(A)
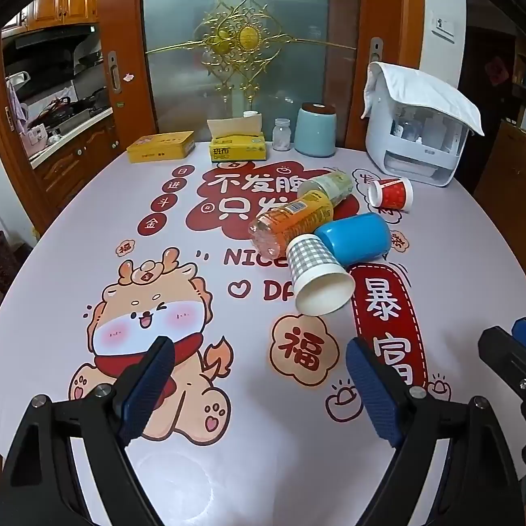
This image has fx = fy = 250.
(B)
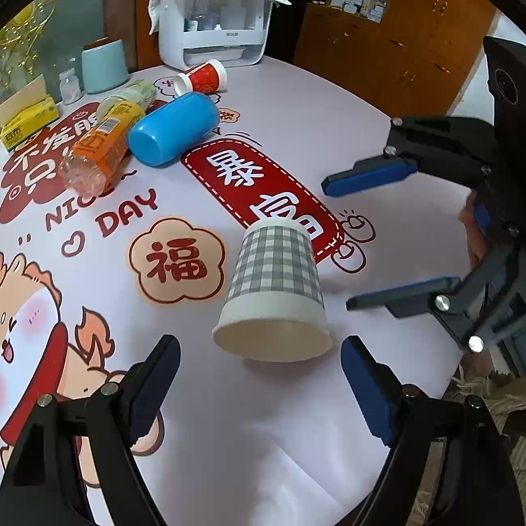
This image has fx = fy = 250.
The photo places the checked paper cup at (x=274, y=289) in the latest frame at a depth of 12.8cm.
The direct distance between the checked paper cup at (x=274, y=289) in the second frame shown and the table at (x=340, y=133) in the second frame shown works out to 36.2cm.
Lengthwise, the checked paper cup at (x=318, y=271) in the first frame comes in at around 10.0cm.
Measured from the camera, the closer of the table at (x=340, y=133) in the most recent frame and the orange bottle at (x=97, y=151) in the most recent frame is the orange bottle.
